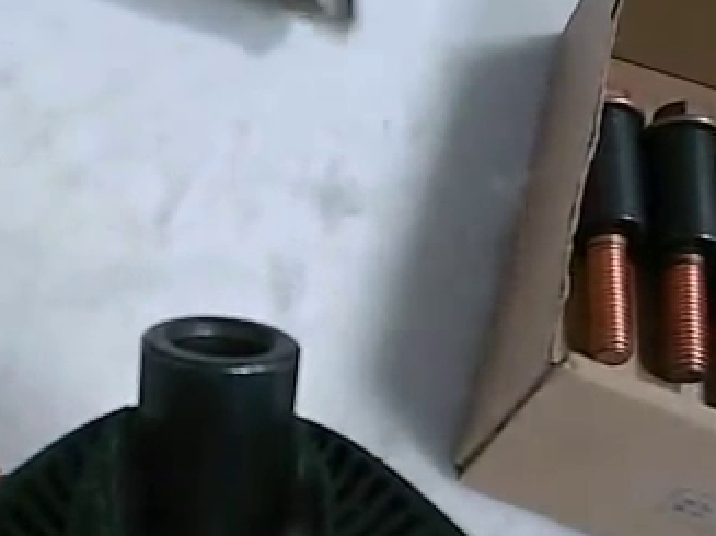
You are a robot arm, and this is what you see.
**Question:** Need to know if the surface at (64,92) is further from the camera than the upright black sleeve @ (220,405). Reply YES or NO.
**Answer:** YES

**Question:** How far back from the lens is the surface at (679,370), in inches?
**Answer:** 8.8 in

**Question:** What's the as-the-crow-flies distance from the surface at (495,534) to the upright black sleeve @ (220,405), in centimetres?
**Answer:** 10.2 cm

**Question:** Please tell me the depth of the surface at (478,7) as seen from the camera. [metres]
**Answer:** 0.290 m

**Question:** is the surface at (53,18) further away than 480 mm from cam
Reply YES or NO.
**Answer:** NO

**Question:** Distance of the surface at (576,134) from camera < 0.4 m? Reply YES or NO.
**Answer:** YES

